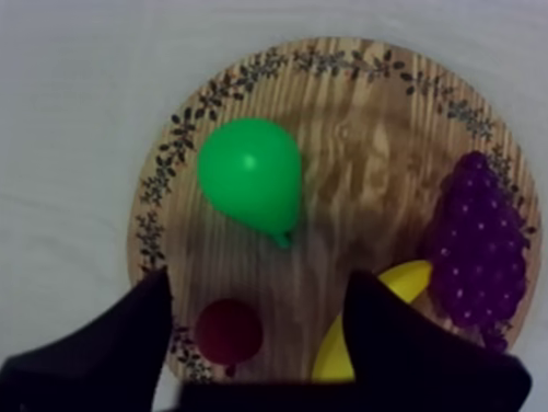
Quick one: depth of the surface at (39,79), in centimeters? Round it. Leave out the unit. 34
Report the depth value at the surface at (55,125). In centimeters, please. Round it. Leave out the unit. 34
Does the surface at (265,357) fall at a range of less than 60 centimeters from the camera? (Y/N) Y
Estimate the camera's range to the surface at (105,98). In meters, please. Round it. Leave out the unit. 0.33
